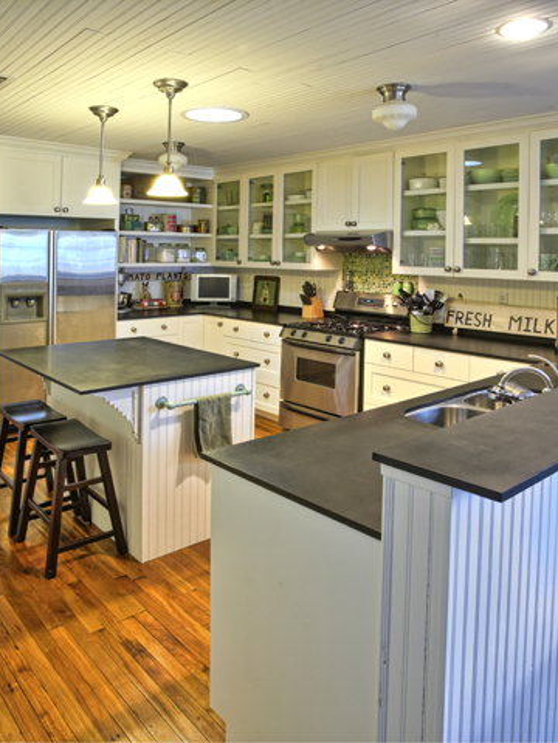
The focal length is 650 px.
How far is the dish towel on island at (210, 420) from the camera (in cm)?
306.2
